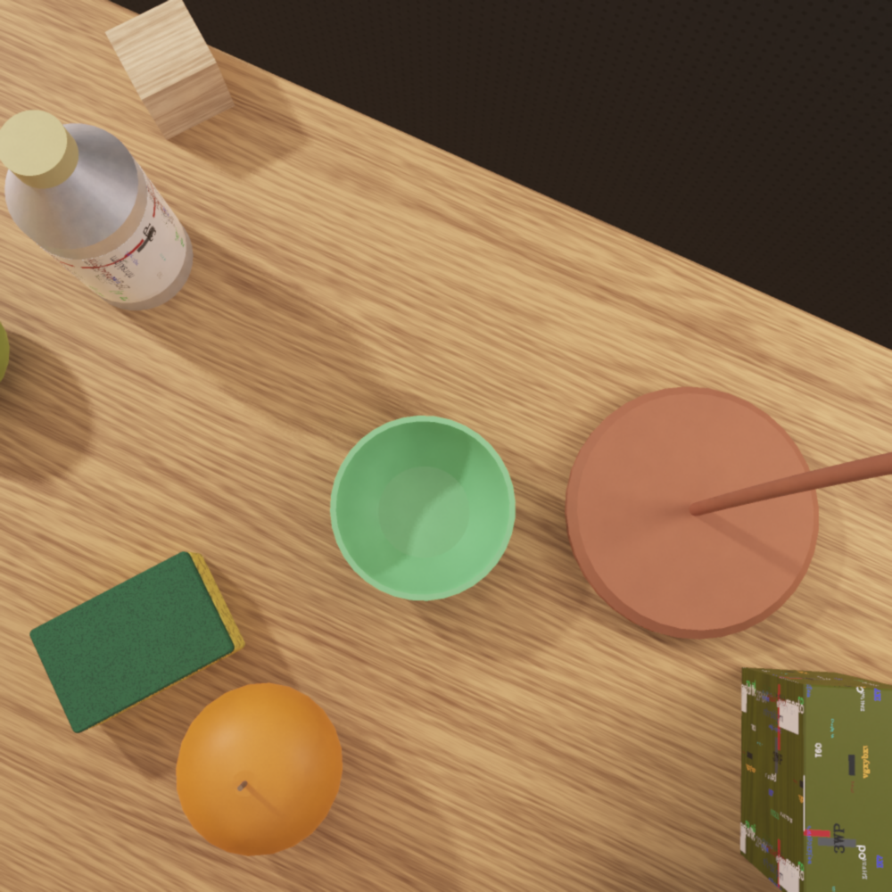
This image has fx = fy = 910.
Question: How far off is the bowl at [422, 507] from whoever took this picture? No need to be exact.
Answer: 51 centimeters from the camera.

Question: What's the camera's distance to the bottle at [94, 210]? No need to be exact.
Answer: Approximately 42 centimeters.

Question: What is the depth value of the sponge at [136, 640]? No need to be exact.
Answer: That's 47 centimeters.

